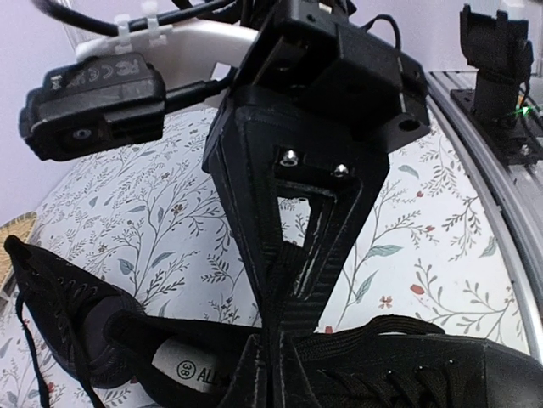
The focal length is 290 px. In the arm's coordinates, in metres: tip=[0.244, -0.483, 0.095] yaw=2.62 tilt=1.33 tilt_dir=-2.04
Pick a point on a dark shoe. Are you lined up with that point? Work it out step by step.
Dark shoe: pixel (366, 365)
Where the gripper would land if lowered straight down: (303, 394)
Gap right in the image ≈ 0.037 m
Gap up in the image ≈ 0.002 m
Image right, in the arm's axes = (cos(yaw), sin(yaw)) = (cos(2.62), sin(2.62)) = (-0.867, 0.498)
Image up, in the arm's axes = (-sin(yaw), cos(yaw)) = (-0.498, -0.867)
Move = gap right · image right + gap up · image up = 0.037 · (-0.867, 0.498) + 0.002 · (-0.498, -0.867) = (-0.033, 0.017) m
Goal = tip + move = (0.244, -0.483) + (-0.033, 0.017) = (0.211, -0.466) m
Distance to move = √((-0.033)² + 0.017²) = 0.037 m
Lined up (within 0.02 m)? 0.037 ≥ 0.02, so no
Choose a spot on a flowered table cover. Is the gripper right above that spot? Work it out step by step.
Flowered table cover: pixel (137, 216)
Where the gripper would land if lowered straight down: (303, 394)
Gap right in the image ≈ -0.191 m
Gap up in the image ≈ 0.206 m
Image right, in the arm's axes = (cos(yaw), sin(yaw)) = (cos(2.62), sin(2.62)) = (-0.867, 0.498)
Image up, in the arm's axes = (-sin(yaw), cos(yaw)) = (-0.498, -0.867)
Move = gap right · image right + gap up · image up = -0.191 · (-0.867, 0.498) + 0.206 · (-0.498, -0.867) = (0.063, -0.274) m
Goal = tip + move = (0.244, -0.483) + (0.063, -0.274) = (0.307, -0.757) m
Distance to move = √(0.063² + (-0.274)²) = 0.281 m
Lined up (within 0.02 m)? 0.281 ≥ 0.02, so no
